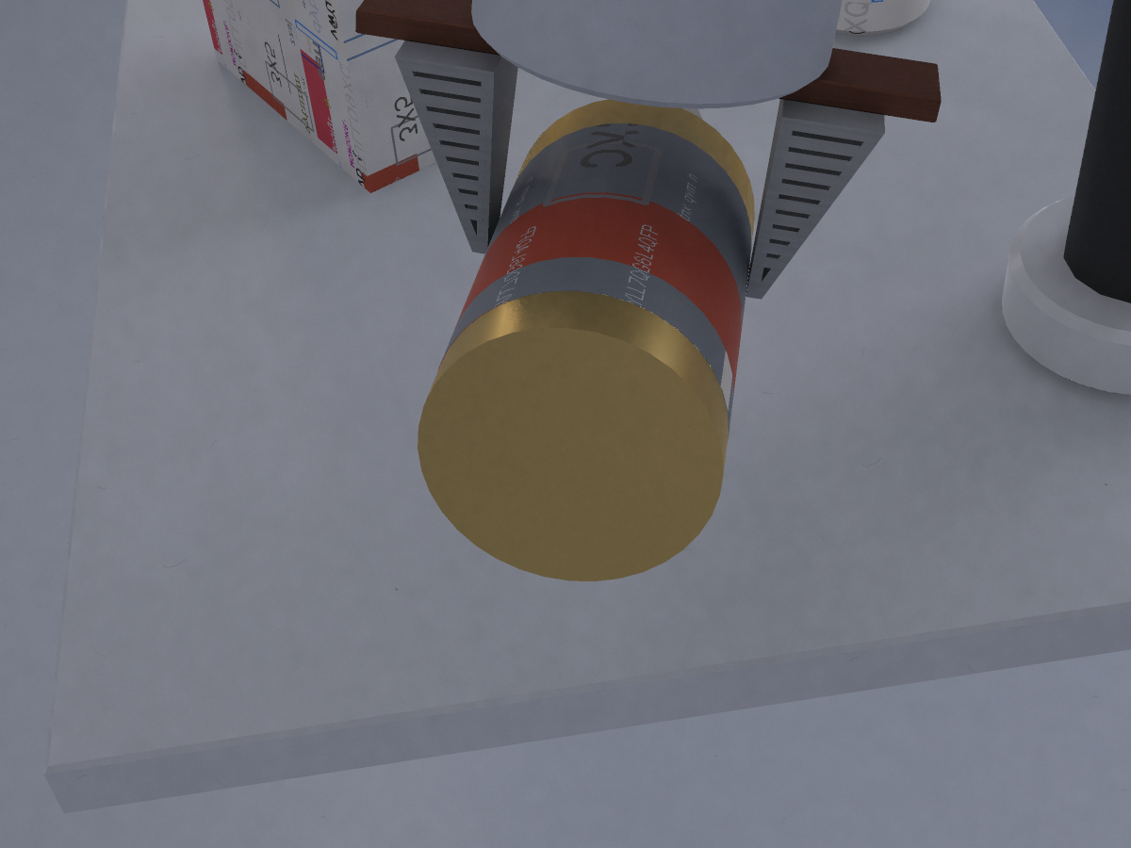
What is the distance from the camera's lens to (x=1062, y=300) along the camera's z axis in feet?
2.23

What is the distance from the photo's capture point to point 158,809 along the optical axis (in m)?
1.56

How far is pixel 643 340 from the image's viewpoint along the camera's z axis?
32.5 centimetres

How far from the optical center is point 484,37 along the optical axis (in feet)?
1.17

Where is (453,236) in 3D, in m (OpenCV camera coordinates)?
(-0.055, -0.092, 0.794)

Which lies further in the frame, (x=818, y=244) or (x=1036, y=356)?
(x=818, y=244)

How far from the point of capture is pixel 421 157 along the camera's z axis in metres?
0.83

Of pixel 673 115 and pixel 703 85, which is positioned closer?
pixel 703 85

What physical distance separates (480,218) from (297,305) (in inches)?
15.08

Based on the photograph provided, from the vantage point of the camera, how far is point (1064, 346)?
2.237 ft

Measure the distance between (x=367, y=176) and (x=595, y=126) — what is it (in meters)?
0.43

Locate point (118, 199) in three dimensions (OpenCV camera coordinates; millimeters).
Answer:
(-230, -116, 833)

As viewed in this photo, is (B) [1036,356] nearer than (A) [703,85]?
No

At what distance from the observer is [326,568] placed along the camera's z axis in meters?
0.65

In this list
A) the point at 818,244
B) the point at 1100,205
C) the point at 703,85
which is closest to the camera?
the point at 703,85

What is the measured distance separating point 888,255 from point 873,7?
0.625 ft

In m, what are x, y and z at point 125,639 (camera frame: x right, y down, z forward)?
(-0.170, 0.083, 0.626)

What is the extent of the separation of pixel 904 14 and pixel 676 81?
59.8cm

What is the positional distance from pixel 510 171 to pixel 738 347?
0.47 meters

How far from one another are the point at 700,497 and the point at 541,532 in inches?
1.44

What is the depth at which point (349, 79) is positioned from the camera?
2.548 feet

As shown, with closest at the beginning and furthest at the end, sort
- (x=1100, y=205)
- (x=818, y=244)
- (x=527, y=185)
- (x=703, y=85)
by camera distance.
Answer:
1. (x=703, y=85)
2. (x=527, y=185)
3. (x=1100, y=205)
4. (x=818, y=244)

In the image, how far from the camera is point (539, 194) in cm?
38.2
